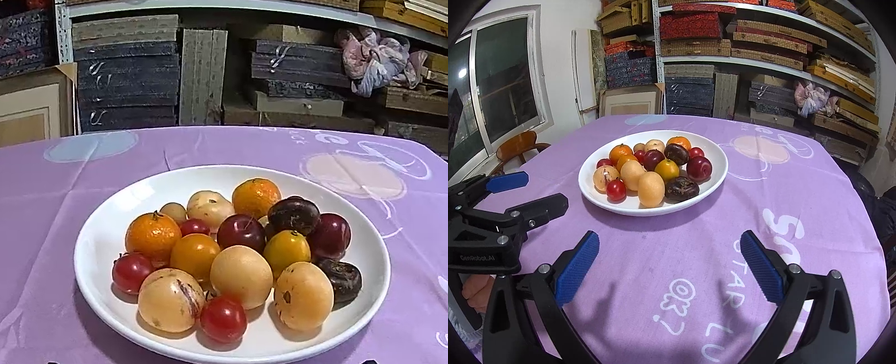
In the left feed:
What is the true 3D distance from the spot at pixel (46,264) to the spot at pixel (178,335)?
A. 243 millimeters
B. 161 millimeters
B.
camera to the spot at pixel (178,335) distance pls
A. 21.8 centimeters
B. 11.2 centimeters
A.
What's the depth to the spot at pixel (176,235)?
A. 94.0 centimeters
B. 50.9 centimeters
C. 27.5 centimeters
C.
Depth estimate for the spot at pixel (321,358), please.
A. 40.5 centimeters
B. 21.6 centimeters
B.
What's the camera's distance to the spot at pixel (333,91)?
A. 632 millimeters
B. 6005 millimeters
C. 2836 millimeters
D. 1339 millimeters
D.
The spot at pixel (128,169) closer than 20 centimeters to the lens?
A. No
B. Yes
A.
